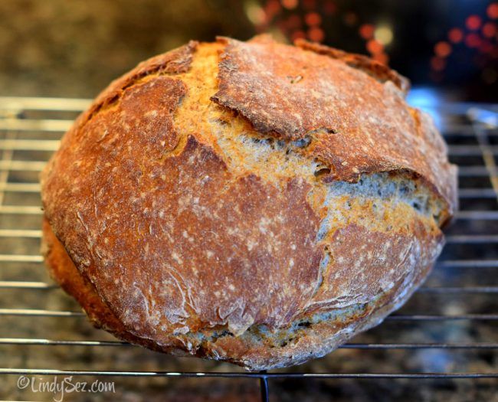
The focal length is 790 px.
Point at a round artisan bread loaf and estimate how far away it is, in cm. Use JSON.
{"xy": [247, 201], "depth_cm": 41.5}
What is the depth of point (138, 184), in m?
0.42
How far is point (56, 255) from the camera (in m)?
0.47
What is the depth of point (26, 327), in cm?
52.7
